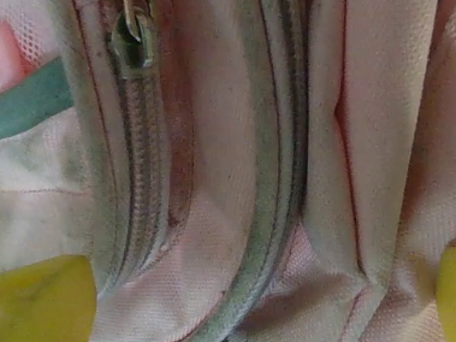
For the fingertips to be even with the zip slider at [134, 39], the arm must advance 1.0 in.
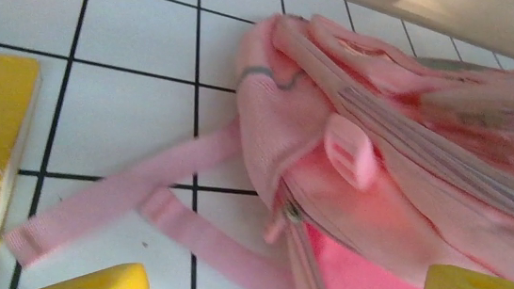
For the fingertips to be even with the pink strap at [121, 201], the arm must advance 5.5 in.
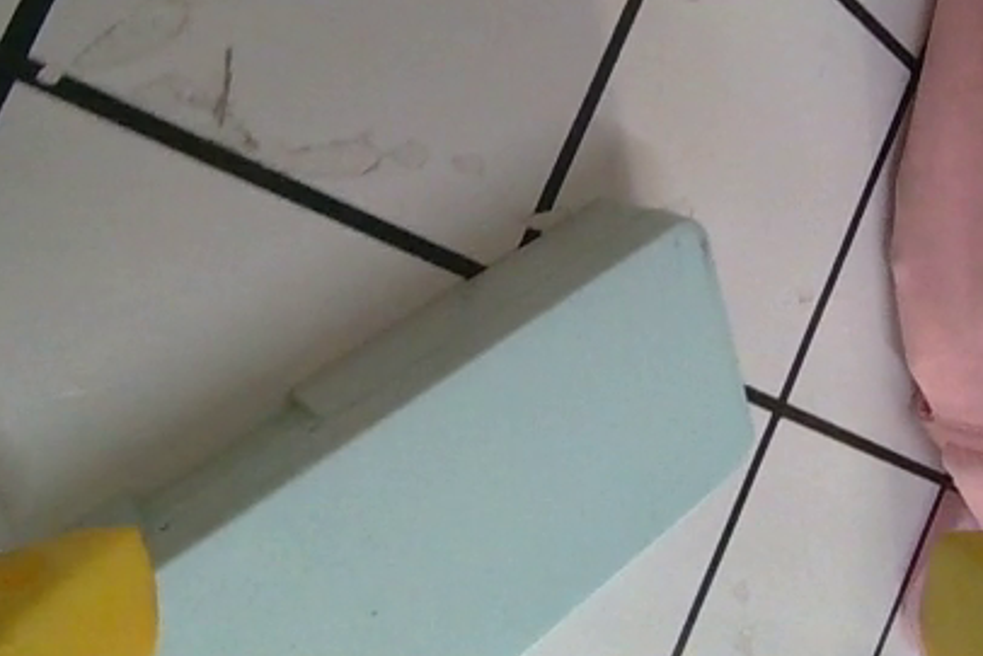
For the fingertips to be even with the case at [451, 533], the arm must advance 2.3 in.
